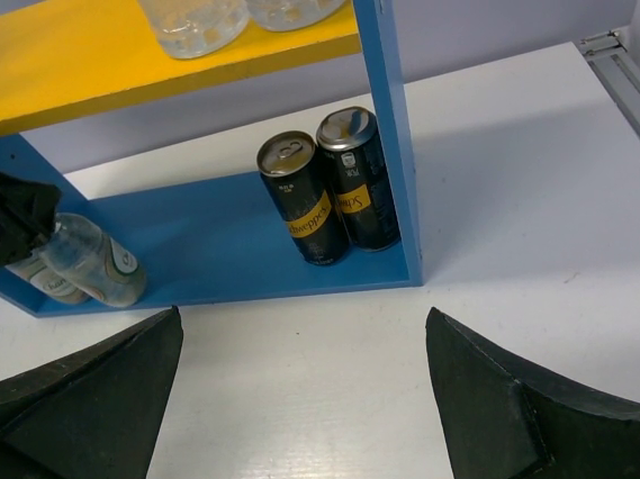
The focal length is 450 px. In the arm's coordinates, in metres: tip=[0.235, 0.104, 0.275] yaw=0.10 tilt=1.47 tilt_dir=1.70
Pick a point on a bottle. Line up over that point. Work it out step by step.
Bottle: pixel (81, 253)
Where the gripper would land: (407, 465)
Error right in the picture ≈ -0.312 m
Error up in the picture ≈ 0.206 m
Picture right, in the arm's axes = (cos(yaw), sin(yaw)) = (cos(0.10), sin(0.10)) = (0.995, 0.100)
Picture up, in the arm's axes = (-sin(yaw), cos(yaw)) = (-0.100, 0.995)
Move = error right * picture right + error up * picture up = -0.312 * (0.995, 0.100) + 0.206 * (-0.100, 0.995) = (-0.331, 0.174) m
Target = tip + move = (0.235, 0.104) + (-0.331, 0.174) = (-0.096, 0.278) m
Distance to move = sqrt((-0.331)^2 + 0.174^2) = 0.374 m
Already lined up (within 0.02 m)? 0.374 >= 0.02, so no
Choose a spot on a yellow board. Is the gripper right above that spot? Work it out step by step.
Yellow board: pixel (46, 62)
Where the gripper would land: (407, 465)
Error right in the picture ≈ -0.209 m
Error up in the picture ≈ 0.244 m
Picture right, in the arm's axes = (cos(yaw), sin(yaw)) = (cos(0.10), sin(0.10)) = (0.995, 0.100)
Picture up, in the arm's axes = (-sin(yaw), cos(yaw)) = (-0.100, 0.995)
Move = error right * picture right + error up * picture up = -0.209 * (0.995, 0.100) + 0.244 * (-0.100, 0.995) = (-0.232, 0.222) m
Target = tip + move = (0.235, 0.104) + (-0.232, 0.222) = (0.003, 0.326) m
Distance to move = sqrt((-0.232)^2 + 0.222^2) = 0.321 m
Lined up (within 0.02 m)? 0.321 >= 0.02, so no
